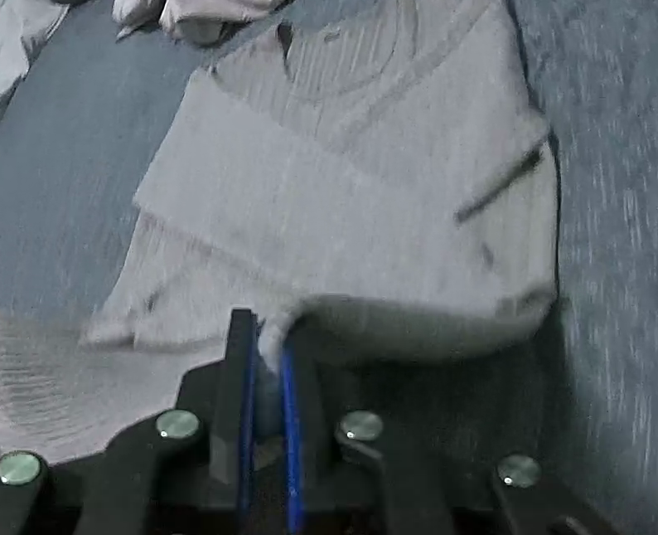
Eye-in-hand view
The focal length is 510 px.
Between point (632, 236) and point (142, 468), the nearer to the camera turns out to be point (142, 468).
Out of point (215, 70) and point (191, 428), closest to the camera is point (191, 428).
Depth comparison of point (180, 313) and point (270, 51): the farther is point (270, 51).
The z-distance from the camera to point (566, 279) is 322 mm.
